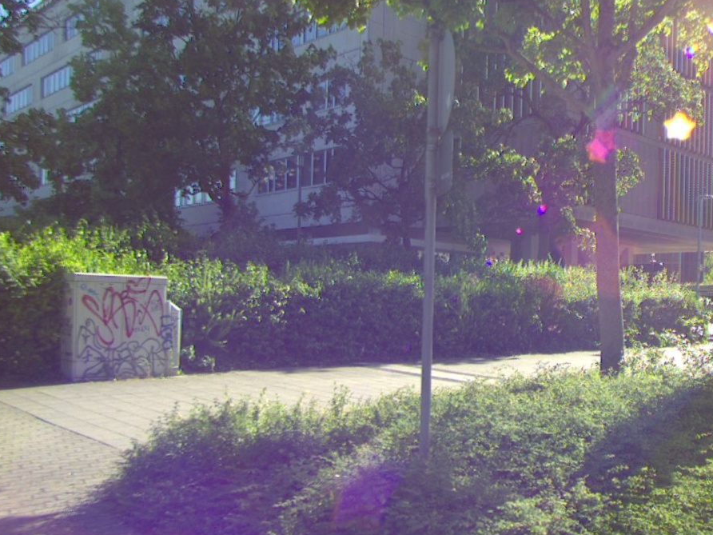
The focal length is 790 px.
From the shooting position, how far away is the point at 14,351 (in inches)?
458

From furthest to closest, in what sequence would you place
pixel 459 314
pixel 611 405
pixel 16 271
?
1. pixel 459 314
2. pixel 16 271
3. pixel 611 405

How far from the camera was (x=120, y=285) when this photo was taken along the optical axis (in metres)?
12.1

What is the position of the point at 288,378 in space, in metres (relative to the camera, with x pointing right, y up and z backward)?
(-1.02, -1.65, -12.25)

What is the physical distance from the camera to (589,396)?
558 cm

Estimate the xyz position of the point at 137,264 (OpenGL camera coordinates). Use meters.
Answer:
(-3.71, 0.03, -13.95)

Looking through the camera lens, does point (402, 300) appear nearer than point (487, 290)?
Yes

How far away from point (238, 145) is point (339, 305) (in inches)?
284

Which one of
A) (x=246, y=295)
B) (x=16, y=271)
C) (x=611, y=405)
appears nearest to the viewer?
(x=611, y=405)

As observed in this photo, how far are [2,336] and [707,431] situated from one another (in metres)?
9.55

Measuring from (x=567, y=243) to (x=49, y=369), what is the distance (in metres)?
34.9

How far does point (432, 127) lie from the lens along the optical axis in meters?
4.73

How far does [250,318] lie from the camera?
14.2 m

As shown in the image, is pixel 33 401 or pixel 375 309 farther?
pixel 375 309

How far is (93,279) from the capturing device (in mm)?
11826

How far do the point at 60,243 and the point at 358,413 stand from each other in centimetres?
751

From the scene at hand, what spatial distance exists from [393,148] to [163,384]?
1139 cm

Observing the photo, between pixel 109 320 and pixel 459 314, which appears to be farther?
pixel 459 314

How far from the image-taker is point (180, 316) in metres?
12.7

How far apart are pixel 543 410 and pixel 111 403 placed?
19.9ft

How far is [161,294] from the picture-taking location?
12.5 meters

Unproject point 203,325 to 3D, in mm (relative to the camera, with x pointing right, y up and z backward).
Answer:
(-2508, -932, -13408)

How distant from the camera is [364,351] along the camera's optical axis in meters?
15.9
